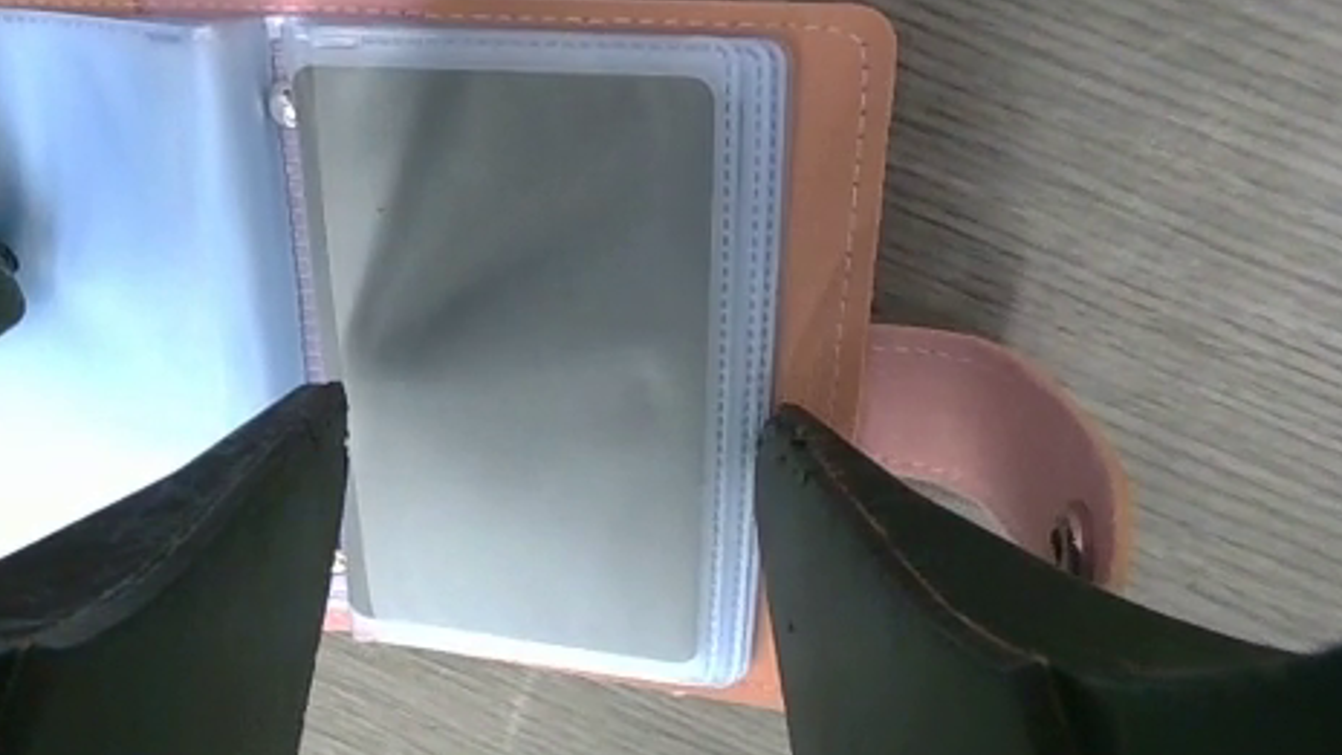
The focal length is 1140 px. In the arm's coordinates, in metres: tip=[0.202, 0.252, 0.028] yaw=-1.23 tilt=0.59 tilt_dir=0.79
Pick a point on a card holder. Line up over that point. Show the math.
Card holder: pixel (498, 229)
Going straight down, the gripper lands at: (556, 406)
Gap right in the picture ~ -0.008 m
Gap up in the picture ~ 0.025 m
Picture right, in the arm's axes = (cos(yaw), sin(yaw)) = (cos(-1.23), sin(-1.23)) = (0.334, -0.942)
Picture up, in the arm's axes = (-sin(yaw), cos(yaw)) = (0.942, 0.334)
Move = gap right * picture right + gap up * picture up = -0.008 * (0.334, -0.942) + 0.025 * (0.942, 0.334) = (0.021, 0.016) m
New position = tip + move = (0.202, 0.252) + (0.021, 0.016) = (0.223, 0.268) m
Length of the move = sqrt(0.021**2 + 0.016**2) = 0.026 m
Already lined up (within 0.02 m)? 0.026 >= 0.02, so no
